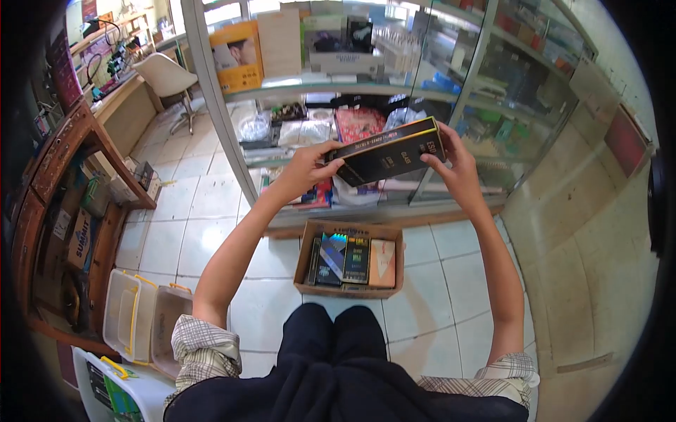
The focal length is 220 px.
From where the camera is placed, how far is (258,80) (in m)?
0.39

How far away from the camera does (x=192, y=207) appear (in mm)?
998

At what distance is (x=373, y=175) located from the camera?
356 mm

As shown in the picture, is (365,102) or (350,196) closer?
(365,102)

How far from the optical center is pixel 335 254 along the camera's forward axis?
785 millimetres

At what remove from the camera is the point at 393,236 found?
2.639ft

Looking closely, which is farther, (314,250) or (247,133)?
(314,250)

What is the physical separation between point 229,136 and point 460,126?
714 millimetres

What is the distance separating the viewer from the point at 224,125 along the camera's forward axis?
422 mm

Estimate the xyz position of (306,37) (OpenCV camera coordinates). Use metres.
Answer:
(-0.074, -0.419, 0.426)

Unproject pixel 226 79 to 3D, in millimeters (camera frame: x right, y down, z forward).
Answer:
(-238, -269, 369)

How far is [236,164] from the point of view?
0.52 metres

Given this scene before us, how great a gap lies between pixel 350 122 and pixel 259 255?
2.144 feet

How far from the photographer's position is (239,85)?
1.277 ft

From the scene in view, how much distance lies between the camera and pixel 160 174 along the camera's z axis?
121.4 cm

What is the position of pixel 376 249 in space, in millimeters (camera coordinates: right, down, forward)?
(157, 174, 799)

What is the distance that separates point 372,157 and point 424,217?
0.71 metres

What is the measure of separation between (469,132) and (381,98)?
36.0 cm

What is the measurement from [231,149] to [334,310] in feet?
2.05

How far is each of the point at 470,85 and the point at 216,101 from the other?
58.7 centimetres
